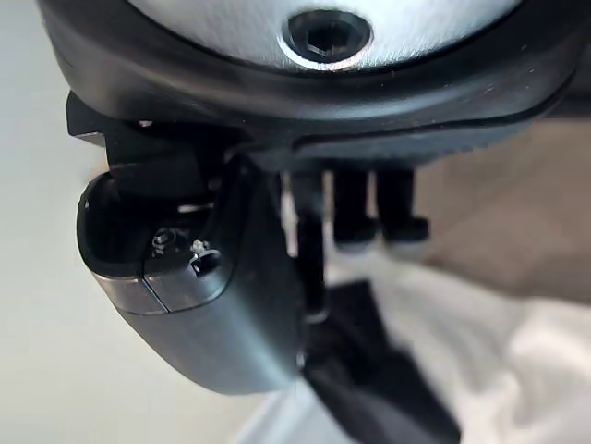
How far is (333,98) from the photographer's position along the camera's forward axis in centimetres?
4.7

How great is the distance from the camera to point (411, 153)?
6.5 centimetres

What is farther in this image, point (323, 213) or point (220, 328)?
point (323, 213)

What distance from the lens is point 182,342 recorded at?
6.3 centimetres

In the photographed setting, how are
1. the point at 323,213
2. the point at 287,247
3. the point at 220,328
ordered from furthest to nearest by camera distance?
the point at 323,213, the point at 287,247, the point at 220,328

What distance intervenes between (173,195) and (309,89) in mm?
34

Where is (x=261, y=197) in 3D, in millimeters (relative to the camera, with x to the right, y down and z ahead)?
(-10, -7, 68)

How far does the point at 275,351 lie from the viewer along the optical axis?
76 millimetres

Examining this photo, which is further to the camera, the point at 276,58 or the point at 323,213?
the point at 323,213

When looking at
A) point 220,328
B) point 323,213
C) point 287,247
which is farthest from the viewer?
point 323,213

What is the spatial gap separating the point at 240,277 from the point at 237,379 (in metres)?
0.04

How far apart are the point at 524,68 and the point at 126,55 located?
6.2 centimetres

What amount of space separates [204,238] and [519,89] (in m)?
0.06

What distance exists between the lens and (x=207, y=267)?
2.07 inches

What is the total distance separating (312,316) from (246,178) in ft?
0.24

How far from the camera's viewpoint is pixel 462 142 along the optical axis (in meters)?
0.06

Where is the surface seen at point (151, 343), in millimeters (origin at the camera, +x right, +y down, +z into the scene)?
(-35, 27, 65)

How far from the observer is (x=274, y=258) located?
7.2cm

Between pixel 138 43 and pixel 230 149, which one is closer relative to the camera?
pixel 138 43

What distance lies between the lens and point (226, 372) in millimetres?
73

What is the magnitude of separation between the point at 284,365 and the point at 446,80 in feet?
0.26

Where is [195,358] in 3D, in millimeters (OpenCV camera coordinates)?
(-26, 32, 68)

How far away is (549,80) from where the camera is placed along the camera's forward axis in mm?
47
